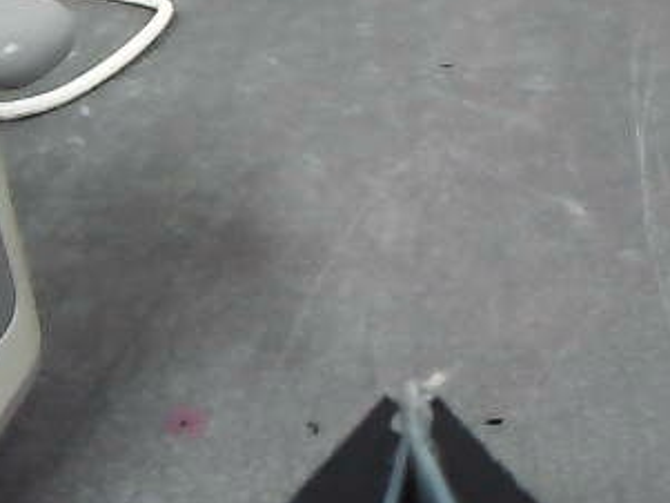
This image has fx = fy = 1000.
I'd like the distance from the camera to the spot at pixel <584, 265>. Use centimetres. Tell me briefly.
Along the camera's viewing axis, the spot at pixel <584, 265> is 35.6cm out.
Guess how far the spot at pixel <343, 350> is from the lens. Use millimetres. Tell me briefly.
The distance from the camera to the spot at pixel <343, 350> is 323mm.
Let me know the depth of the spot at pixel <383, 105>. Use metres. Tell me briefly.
The depth of the spot at pixel <383, 105> is 0.458m.
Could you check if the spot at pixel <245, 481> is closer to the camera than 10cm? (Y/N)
N
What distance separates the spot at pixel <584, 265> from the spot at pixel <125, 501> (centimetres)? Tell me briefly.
The spot at pixel <584, 265> and the spot at pixel <125, 501> sit about 17.6cm from each other.
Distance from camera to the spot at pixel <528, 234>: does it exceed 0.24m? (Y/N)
Y
